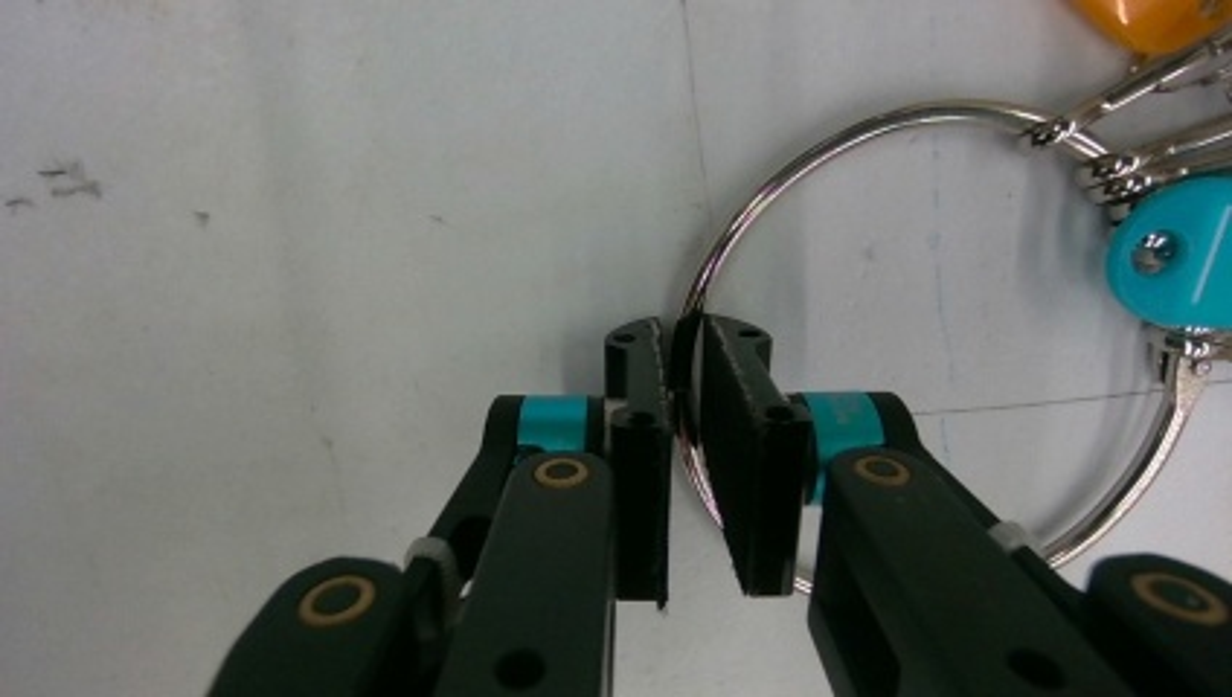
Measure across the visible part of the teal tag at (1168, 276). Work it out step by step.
Physical size: about 2.1 cm
Opposite edges: (1168, 187), (1168, 326)
Size in the image = 326 - 187 = 139 px
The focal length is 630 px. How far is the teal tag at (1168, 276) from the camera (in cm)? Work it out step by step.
Distance = focal length * physical size / size in the image = 630 * 2.1 / 139 = 9.5 cm
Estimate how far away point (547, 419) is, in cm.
7.4
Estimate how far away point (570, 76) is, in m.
0.094
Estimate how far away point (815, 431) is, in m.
0.073
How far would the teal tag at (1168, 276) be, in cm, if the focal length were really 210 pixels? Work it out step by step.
Distance = focal length * physical size / size in the image = 210 * 2.1 / 139 = 3.2 cm
